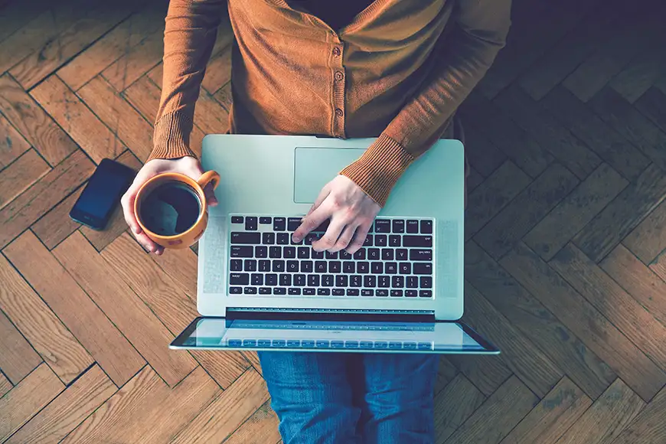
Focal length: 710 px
Query: Depth reading at the orange coffee mug in centimeters? Leave out the unit.
Result: 86.4
Query: Roughly how far is the silver laptop at <329, 284> from point <211, 254> in the actual scene in centimeters? Leave out the unit.
Result: 16.0
Query: Depth estimate for the silver laptop, please. In centimeters, please. Leave out the unit.
Result: 94.8
Query: Which is farther away in this picture, point <94, 362> or the laptop keyboard?
Result: point <94, 362>
Query: Along the viewing direction, how far away is the black smartphone in centimeters? Leave out the unit.
Result: 124.6
Query: how far away is the black smartphone at <102, 194> from the orange coffee mug at <174, 208>
In centimeters, please. Leave out the unit.
Result: 43.7
Query: How far from the camera would you say point <596, 57> is in centimeters? Leave out the unit.
Result: 131.2
Query: Which is at less depth: point <211, 254> or point <643, 113>?
Result: point <211, 254>
